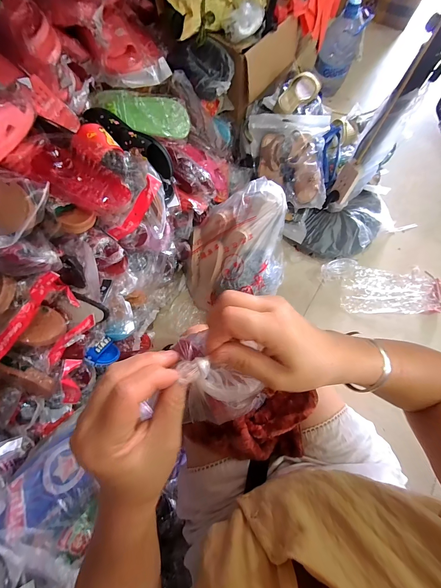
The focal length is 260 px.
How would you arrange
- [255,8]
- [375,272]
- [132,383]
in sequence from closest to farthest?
1. [132,383]
2. [255,8]
3. [375,272]

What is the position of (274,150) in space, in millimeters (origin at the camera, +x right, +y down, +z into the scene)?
(189, -498, 902)

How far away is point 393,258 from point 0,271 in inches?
48.61

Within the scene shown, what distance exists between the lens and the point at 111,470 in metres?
0.160

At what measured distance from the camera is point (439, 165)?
3.661ft

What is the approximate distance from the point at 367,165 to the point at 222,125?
0.493 meters

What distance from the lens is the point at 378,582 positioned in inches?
7.32

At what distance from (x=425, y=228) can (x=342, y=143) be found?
1.837 feet

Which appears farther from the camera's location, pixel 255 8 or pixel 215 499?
pixel 255 8

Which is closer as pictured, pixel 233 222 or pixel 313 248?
pixel 233 222

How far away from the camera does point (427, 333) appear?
949mm

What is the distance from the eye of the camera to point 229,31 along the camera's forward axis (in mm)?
760

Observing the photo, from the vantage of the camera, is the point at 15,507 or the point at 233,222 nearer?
the point at 15,507

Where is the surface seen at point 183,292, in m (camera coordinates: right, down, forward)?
(-0.141, -0.003, 0.982)

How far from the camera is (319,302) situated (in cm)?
96.4

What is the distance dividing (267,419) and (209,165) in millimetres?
761

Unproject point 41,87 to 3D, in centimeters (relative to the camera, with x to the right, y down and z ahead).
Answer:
(-43.4, -50.0, 63.9)

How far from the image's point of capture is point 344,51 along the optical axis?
3.716 ft

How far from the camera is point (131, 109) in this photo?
2.456 feet

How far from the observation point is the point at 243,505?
328 millimetres

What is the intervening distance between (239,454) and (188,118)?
0.885 metres

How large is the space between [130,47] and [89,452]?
0.931 m

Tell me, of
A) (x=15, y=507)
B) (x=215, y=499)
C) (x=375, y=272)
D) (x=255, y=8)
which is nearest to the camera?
(x=215, y=499)
